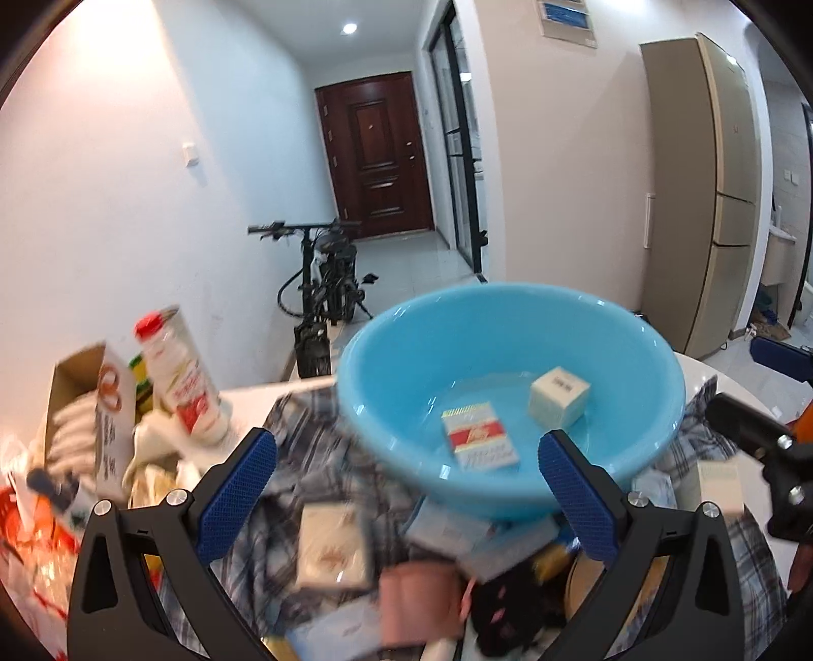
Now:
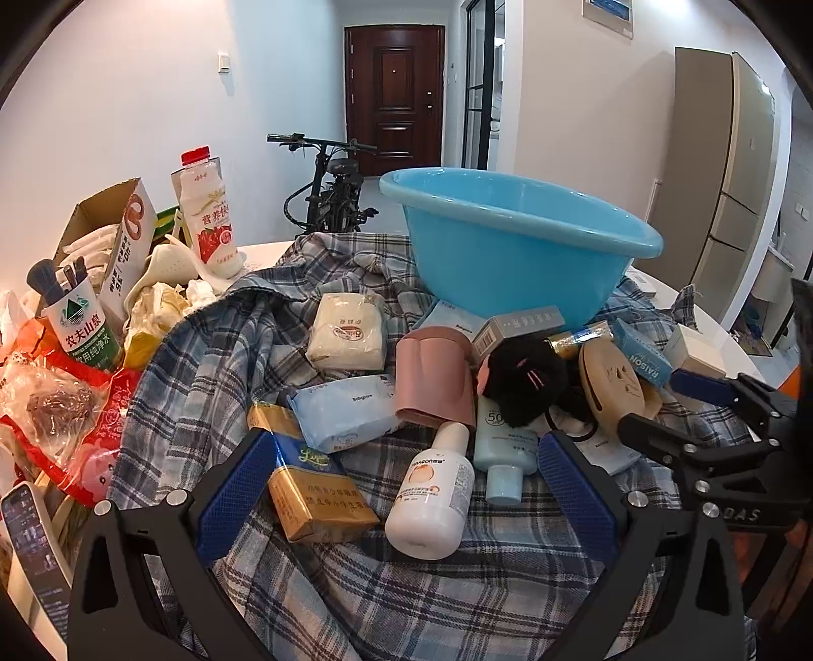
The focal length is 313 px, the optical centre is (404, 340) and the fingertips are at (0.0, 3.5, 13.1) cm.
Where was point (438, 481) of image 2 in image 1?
out of view
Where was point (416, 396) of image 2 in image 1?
[401, 629]
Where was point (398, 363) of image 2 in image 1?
[381, 598]
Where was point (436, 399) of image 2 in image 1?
[420, 627]
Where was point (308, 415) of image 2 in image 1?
[305, 651]
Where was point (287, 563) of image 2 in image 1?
out of view
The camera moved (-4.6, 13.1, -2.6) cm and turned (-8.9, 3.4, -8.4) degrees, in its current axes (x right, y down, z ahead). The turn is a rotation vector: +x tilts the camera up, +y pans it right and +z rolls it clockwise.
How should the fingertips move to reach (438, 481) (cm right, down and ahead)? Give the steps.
In image 1: out of view, so can't triangulate
Depth: about 14.5 cm
Right of the camera: about 1.7 cm
Down from the camera: about 7.1 cm
From the fingertips = (right, down, depth) - fingertips = (1.7, 7.1, 14.5) - (0.0, 3.5, 13.1) = (1.7, 3.6, 1.4) cm
Between the fingers? no
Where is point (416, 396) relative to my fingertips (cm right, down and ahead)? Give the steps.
In image 1: (401, 629)
Lens distortion: too large to triangulate
Depth: about 19.2 cm
Right of the camera = (x - centre x) * depth / focal length = (416 - 404) * 19.2 / 313 = 0.7 cm
Down from the camera = (y - centre y) * depth / focal length = (396 - 340) * 19.2 / 313 = 3.4 cm
From the fingertips = (right, down, depth) - fingertips = (0.7, 3.4, 19.2) - (0.0, 3.5, 13.1) = (0.7, -0.1, 6.1) cm
Between the fingers? no
